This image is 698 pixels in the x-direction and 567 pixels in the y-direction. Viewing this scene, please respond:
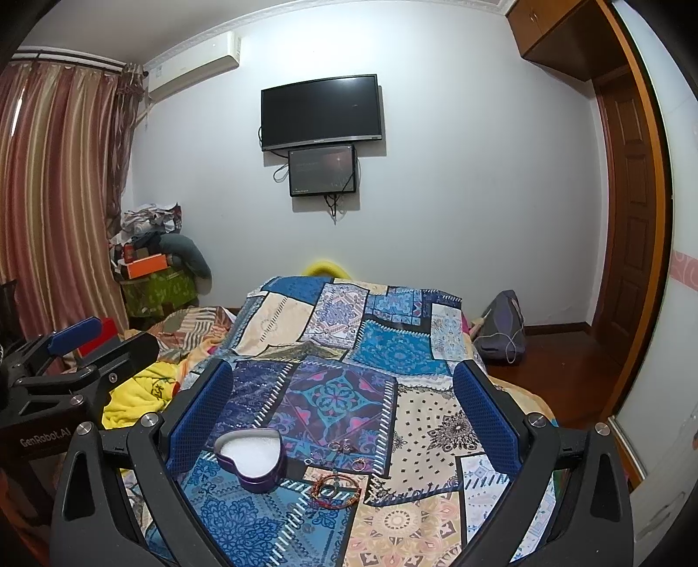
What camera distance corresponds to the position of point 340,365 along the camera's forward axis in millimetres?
543

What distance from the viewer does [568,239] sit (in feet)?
4.486

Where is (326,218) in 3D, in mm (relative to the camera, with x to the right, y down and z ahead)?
(-80, -427, 1616)

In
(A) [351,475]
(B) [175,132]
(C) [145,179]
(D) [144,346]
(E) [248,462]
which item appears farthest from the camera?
(C) [145,179]

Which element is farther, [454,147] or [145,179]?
[145,179]

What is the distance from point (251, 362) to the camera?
552 mm

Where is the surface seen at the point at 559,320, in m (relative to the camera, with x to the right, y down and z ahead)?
(1.701, 0.250, 1.562)

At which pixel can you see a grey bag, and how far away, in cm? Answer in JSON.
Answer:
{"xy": [502, 327], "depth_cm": 136.1}

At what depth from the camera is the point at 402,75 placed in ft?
4.080

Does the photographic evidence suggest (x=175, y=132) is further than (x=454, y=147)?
Yes

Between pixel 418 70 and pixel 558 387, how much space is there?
6.765 ft

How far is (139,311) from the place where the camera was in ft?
4.920

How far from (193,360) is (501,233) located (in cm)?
173.0

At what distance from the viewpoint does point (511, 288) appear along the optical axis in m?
1.559

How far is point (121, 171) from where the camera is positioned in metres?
1.555

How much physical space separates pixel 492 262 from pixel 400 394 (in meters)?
1.437

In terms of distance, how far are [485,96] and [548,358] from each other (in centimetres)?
174.1

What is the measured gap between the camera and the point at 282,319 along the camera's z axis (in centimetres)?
85.0
